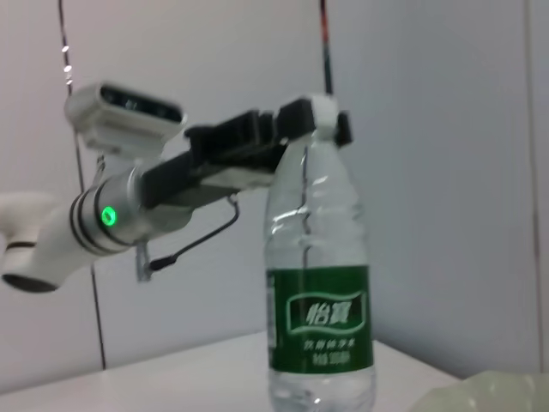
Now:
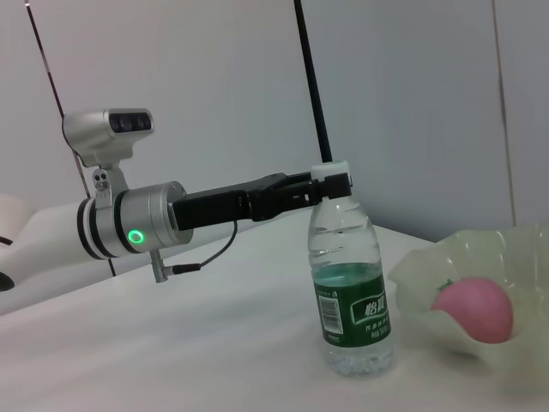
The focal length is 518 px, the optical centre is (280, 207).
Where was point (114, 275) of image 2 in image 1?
[104, 367]
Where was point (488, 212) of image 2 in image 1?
[514, 350]
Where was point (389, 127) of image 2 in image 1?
[411, 244]
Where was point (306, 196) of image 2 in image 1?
moved
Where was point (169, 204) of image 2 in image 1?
moved
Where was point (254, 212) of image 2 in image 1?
moved
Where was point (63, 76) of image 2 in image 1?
[90, 159]
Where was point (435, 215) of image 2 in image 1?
[454, 344]
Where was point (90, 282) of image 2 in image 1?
[78, 373]
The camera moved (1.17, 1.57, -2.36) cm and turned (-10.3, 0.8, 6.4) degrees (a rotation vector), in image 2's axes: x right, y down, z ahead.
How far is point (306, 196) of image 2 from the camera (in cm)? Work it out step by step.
Same point in image 1: it moved, so can't triangulate
Estimated depth ≈ 41.1 cm
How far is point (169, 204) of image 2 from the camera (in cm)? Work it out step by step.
Same point in image 1: it moved, so can't triangulate
Estimated depth ≈ 44.7 cm
